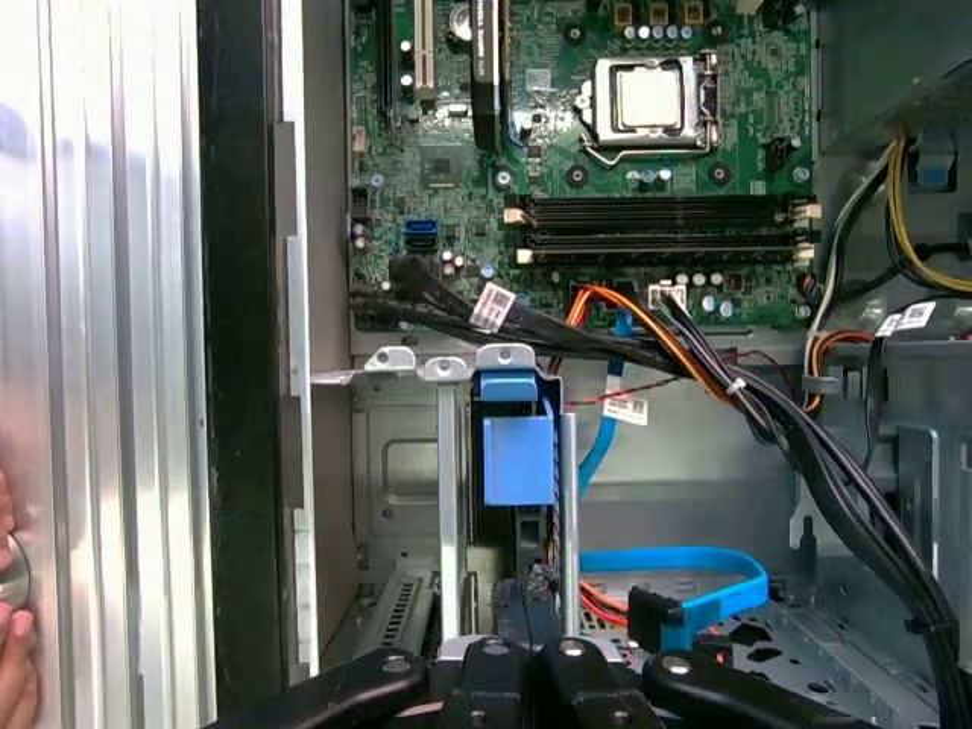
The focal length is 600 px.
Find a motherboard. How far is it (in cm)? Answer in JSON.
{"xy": [549, 148], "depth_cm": 31.5}
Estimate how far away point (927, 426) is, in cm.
23.6
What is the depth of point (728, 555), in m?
0.21
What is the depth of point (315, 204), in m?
0.26
